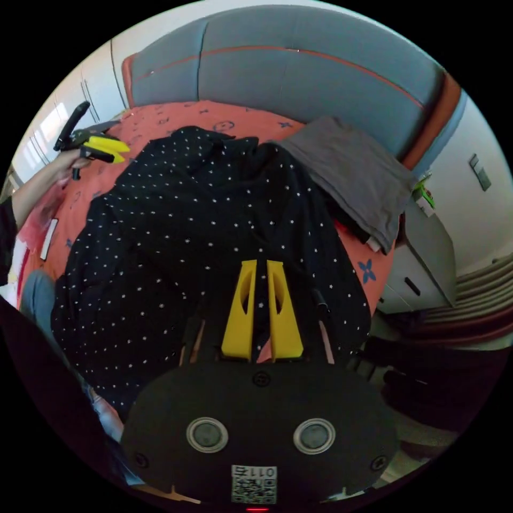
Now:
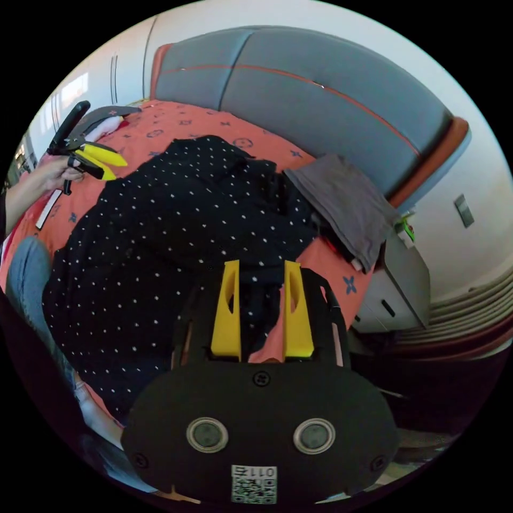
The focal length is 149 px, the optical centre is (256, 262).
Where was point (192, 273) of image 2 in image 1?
[173, 283]
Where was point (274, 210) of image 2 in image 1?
[260, 192]
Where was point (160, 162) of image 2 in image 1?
[135, 167]
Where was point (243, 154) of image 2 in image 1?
[221, 136]
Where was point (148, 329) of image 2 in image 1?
[140, 346]
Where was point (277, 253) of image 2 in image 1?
[267, 244]
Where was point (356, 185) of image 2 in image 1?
[360, 148]
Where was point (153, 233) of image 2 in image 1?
[132, 246]
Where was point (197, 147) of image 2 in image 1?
[173, 142]
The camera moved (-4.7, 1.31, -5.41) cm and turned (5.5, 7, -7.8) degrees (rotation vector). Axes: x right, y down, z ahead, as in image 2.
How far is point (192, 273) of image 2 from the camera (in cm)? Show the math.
Match in image 1: (173, 283)
Lens distortion: too large to triangulate
Depth by eye ≈ 24.1 cm
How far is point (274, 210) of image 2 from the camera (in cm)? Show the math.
Match in image 1: (260, 192)
Lens distortion: small
Without the rotation = (260, 192) rotated by (-5.5, -7, 7.8) degrees = (250, 209)
Disparity in x = 250 - 274 = -24 px
Pixels from centre = 250 - 256 = -6 px
Depth = (focal length × move right - pixels from centre × move ahead) / disparity = (149 × (-4.7) - (-6) × (-5.41)) / (-24) = (-700.3 - 32.46) / (-24) = -732.76 / (-24) = 30.5 cm
